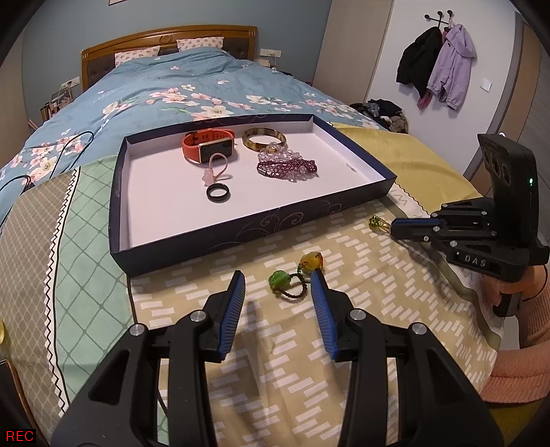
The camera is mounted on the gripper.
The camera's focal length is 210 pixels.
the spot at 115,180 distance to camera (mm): 151
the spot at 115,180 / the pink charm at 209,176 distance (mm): 98
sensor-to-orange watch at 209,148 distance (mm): 218
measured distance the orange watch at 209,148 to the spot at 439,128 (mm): 1748
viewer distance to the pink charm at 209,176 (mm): 205
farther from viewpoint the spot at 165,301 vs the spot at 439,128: spot at 439,128
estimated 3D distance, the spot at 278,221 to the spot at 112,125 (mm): 545
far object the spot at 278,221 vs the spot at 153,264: spot at 278,221
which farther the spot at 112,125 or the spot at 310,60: spot at 310,60
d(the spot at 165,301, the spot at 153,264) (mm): 27
